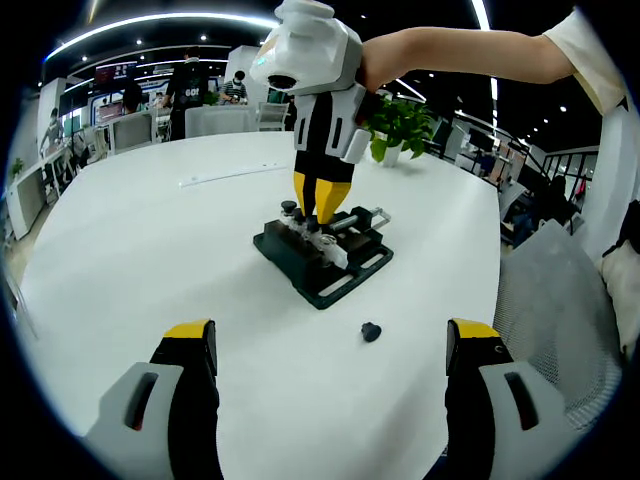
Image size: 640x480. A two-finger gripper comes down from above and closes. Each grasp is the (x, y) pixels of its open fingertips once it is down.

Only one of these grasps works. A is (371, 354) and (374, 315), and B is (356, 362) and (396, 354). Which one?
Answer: A

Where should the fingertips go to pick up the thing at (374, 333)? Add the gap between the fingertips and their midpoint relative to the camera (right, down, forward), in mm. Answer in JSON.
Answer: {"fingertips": [[352, 321], [387, 343]], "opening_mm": 41, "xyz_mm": [40, 96, 184]}

